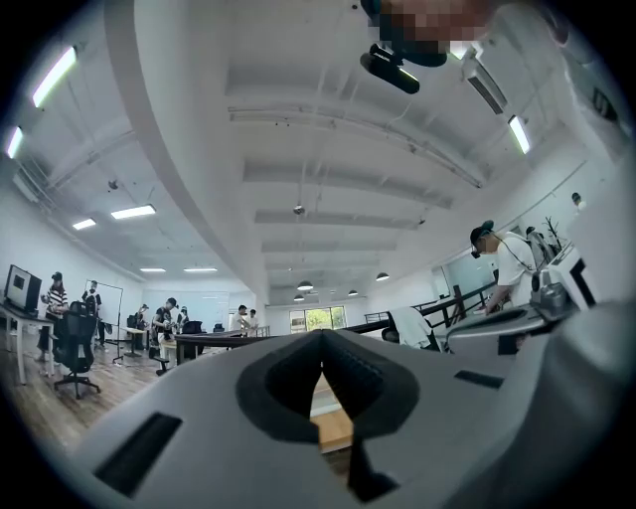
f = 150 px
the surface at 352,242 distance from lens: 5.69 meters
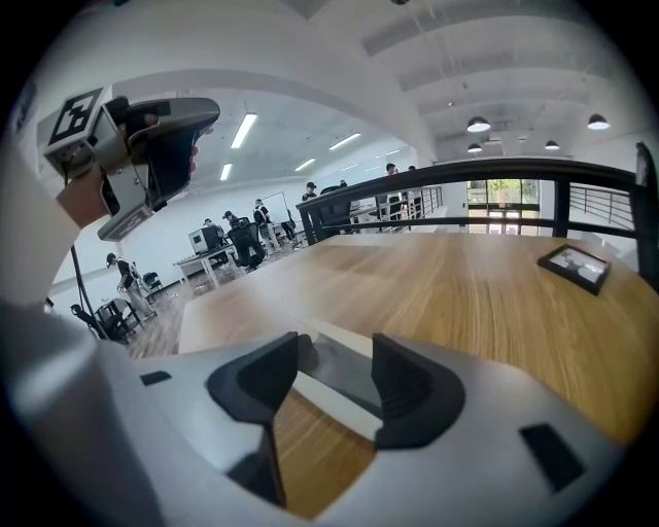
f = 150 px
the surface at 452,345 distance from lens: 0.14 meters
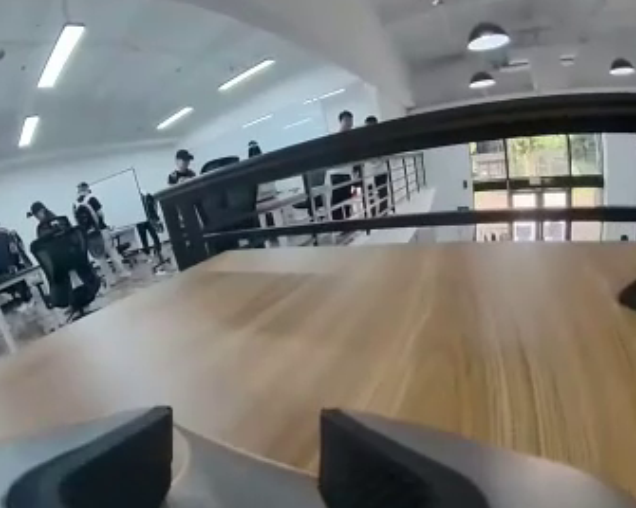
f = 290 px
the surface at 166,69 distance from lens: 4.25 meters
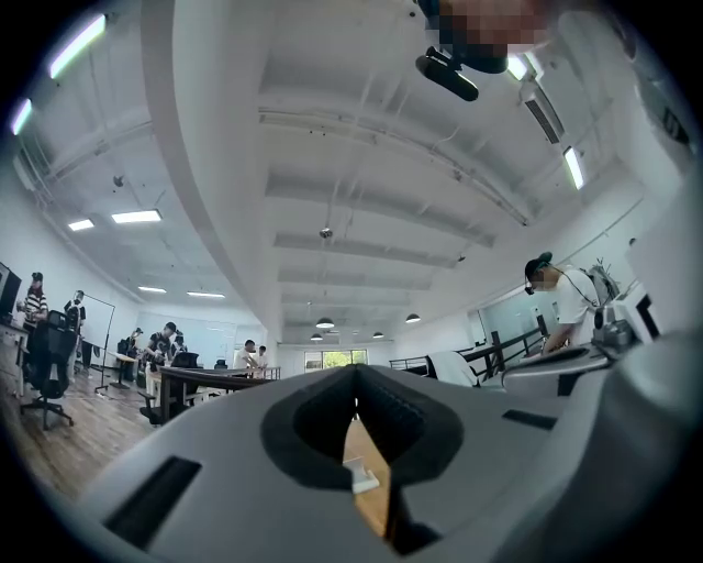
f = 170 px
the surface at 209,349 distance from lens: 3.94 meters
